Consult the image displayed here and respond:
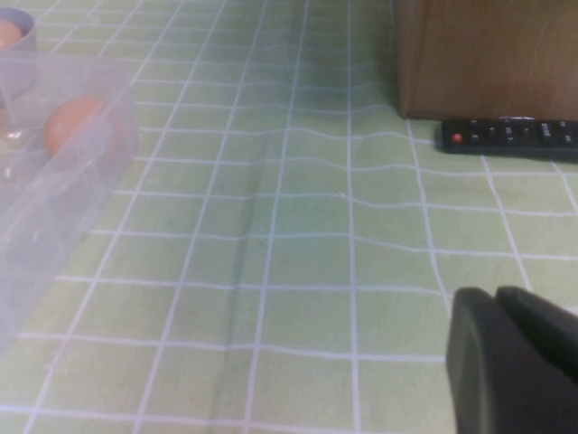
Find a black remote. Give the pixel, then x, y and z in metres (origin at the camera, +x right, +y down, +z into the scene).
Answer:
(510, 136), at (0.164, -0.062, 0.393)

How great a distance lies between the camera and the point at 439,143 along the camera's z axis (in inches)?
15.76

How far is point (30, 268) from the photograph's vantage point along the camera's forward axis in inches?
10.86

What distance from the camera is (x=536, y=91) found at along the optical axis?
15.46 inches

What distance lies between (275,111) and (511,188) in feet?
0.614

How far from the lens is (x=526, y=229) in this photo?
12.91 inches

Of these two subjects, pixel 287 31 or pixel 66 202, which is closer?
pixel 66 202

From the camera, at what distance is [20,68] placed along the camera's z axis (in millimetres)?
378

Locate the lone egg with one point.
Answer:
(74, 127)

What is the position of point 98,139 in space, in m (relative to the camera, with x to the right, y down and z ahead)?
(-0.107, -0.049, 0.322)

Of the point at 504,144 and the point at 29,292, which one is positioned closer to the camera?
the point at 29,292

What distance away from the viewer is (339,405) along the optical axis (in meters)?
0.242

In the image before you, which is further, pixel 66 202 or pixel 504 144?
pixel 504 144

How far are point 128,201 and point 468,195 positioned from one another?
220 mm

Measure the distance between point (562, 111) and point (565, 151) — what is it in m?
0.041

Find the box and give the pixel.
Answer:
(54, 208)

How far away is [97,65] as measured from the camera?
36.3 centimetres

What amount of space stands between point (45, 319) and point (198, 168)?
147 millimetres

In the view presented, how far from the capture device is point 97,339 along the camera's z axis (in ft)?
0.901

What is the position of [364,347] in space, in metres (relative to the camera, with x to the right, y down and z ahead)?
(0.040, 0.060, 0.265)
